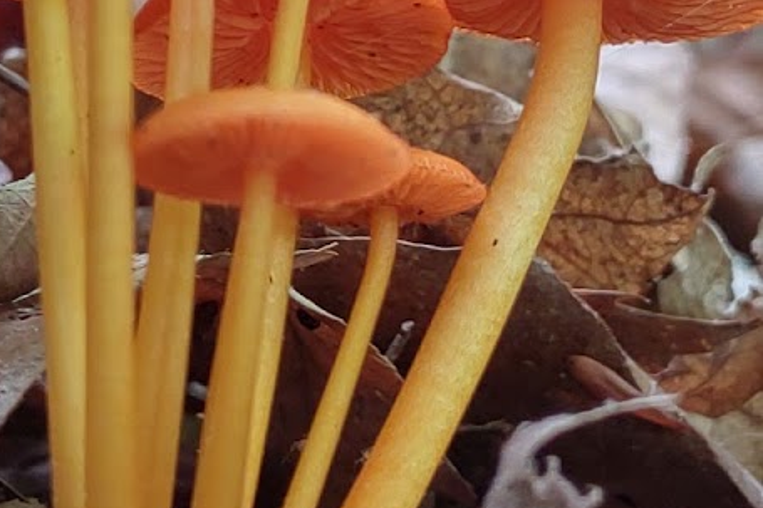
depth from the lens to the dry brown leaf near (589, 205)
20.9 centimeters

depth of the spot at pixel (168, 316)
15.7 centimeters

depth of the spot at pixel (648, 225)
20.7 centimeters

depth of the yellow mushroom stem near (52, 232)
15.5 centimeters

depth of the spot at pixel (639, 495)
17.6 centimeters

